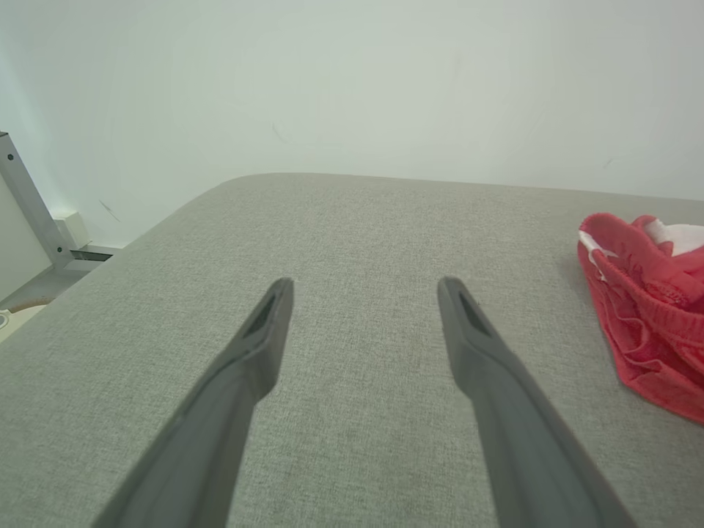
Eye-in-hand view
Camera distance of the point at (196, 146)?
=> 73.2 centimeters.
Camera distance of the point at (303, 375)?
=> 22.4 centimeters.
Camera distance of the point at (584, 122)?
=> 56.9 centimeters.
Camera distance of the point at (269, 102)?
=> 65.9 centimeters.
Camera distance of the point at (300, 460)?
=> 18.5 centimeters.
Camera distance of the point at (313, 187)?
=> 48.0 centimeters.
